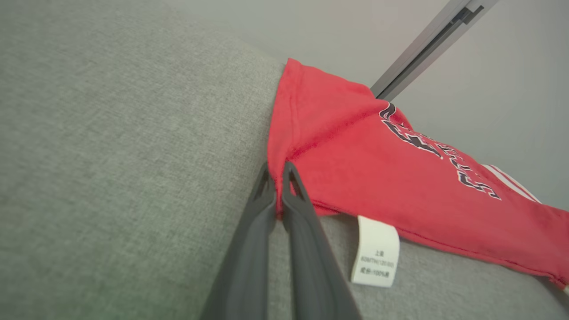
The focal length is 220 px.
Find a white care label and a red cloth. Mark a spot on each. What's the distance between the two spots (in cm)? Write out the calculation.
White care label: at (375, 250), depth ≈ 10.6 cm
Red cloth: at (378, 169), depth ≈ 16.7 cm
Difference in the image plane ≈ 4.4 cm
Depth difference = 16.7 − 10.6 = 6.1 cm
Total distance = √(difference in the image plane² + depth difference²) = √(4.4² + 6.1²) = 7.5 cm
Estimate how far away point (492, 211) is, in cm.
19.5
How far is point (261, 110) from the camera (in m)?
0.163
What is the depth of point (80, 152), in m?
0.093
